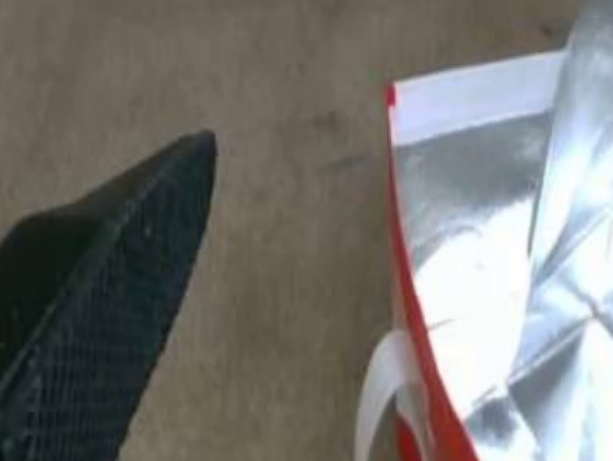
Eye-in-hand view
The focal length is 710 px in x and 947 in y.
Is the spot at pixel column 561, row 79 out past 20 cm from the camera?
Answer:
yes
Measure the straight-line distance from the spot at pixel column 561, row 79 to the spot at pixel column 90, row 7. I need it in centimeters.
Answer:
72.7 cm
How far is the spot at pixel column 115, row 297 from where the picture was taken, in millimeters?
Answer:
90 mm
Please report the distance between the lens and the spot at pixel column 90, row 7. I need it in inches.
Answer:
36.6 in
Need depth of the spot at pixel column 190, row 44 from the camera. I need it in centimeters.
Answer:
86.2 cm
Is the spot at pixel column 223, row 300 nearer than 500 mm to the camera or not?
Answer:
no
